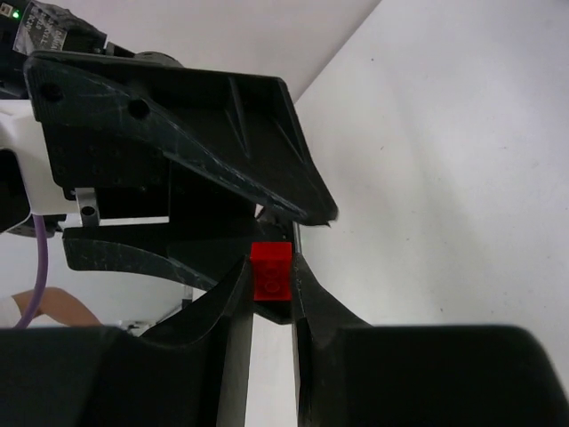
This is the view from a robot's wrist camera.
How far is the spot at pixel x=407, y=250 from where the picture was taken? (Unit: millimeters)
About 388 millimeters.
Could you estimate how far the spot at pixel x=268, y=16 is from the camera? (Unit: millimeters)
About 560 millimeters.
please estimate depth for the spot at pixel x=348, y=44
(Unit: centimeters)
About 58.2 centimeters.
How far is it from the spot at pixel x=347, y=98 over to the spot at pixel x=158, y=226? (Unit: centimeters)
About 44.5 centimeters.
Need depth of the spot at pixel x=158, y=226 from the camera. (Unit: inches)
About 7.2 inches.
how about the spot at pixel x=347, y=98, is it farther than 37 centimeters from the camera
Yep.
